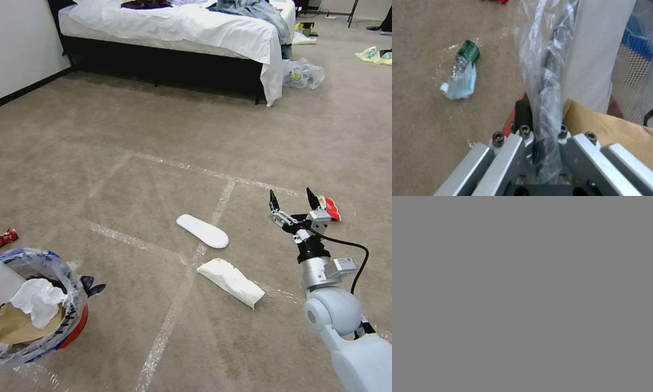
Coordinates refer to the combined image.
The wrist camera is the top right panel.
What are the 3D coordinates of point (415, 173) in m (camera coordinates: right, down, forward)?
(-0.265, 0.141, 0.329)

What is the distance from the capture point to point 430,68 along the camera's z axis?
43.0 centimetres

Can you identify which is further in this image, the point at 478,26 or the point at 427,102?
the point at 478,26

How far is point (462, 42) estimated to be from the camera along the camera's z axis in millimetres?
501

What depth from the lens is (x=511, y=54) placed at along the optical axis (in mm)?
550

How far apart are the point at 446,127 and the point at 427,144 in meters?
0.054

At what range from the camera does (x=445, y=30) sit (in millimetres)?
498

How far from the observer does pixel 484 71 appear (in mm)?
484

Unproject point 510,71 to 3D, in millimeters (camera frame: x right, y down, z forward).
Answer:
(-47, -78, 519)

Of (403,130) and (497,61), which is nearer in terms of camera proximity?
(403,130)

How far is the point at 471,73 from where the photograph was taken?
41.5 centimetres

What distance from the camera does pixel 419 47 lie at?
44.3cm

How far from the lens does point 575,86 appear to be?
127 millimetres

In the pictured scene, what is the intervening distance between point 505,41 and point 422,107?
0.344 m

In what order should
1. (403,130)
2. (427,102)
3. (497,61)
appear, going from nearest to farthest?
(403,130), (427,102), (497,61)

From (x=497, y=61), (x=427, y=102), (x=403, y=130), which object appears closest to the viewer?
(x=403, y=130)

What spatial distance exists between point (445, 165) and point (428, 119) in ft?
0.362

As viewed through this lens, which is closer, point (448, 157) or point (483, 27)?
point (448, 157)

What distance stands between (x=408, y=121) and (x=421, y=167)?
0.102 metres

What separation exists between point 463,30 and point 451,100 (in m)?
0.230

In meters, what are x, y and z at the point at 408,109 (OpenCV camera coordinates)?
(-0.319, 0.025, 0.370)

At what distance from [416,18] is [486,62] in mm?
278

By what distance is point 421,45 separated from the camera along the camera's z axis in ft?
1.473
